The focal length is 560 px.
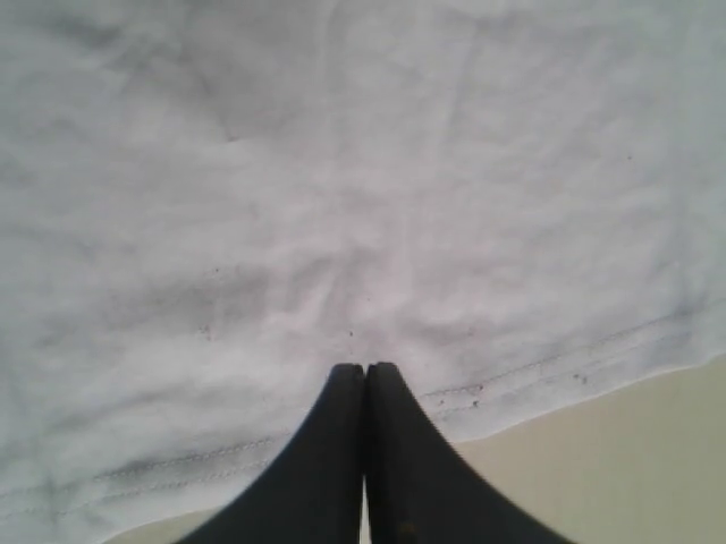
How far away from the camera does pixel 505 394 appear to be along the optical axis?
0.662 ft

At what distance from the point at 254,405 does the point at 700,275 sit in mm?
168

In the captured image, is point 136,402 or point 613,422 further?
point 613,422

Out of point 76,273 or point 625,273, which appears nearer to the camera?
point 76,273

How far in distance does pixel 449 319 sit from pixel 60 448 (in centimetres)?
13.1

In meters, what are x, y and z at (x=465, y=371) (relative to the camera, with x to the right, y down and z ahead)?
(0.037, 0.043, 0.198)

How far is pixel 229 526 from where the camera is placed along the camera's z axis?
0.063 metres

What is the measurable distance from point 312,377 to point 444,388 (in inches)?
1.85

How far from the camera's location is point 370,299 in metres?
0.186

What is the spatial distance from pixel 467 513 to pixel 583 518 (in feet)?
0.614

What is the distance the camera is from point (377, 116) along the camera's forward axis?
0.175 meters

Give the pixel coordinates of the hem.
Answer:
(545, 385)

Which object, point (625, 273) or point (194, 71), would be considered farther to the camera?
point (625, 273)

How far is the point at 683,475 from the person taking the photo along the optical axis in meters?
0.227

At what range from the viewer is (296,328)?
183 mm

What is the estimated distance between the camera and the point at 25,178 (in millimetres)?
159

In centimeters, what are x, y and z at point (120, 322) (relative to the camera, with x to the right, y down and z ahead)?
(-7.3, 2.2, 17.1)

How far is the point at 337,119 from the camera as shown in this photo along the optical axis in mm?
173
